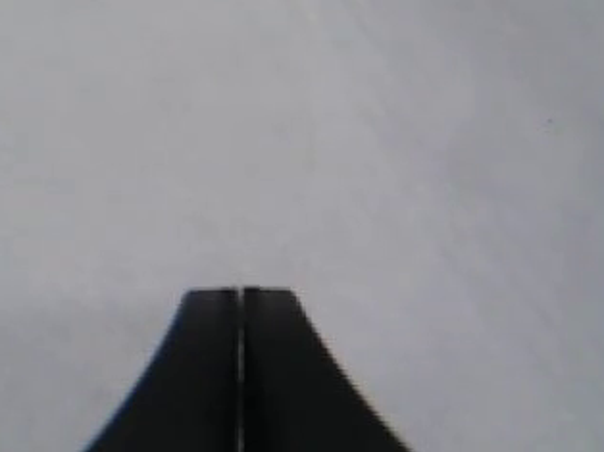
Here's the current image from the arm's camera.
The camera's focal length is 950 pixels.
Input: How far does the camera sit from the point at [85, 224] in inches?
Output: 9.0
Input: In terms of distance to the camera, which is greater: the point at [539, 379] or the point at [218, 56]?
Output: point at [218, 56]
Input: What's the camera-distance offset of the point at [308, 8] beyond the point at [360, 435] in inches?
Output: 7.4
Input: Which is nearer to the camera, would you say: the point at [72, 368] or the point at [541, 31]?
Output: point at [72, 368]
Input: Distance, the point at [308, 8] to the point at [539, 379] in inches?
Output: 4.7
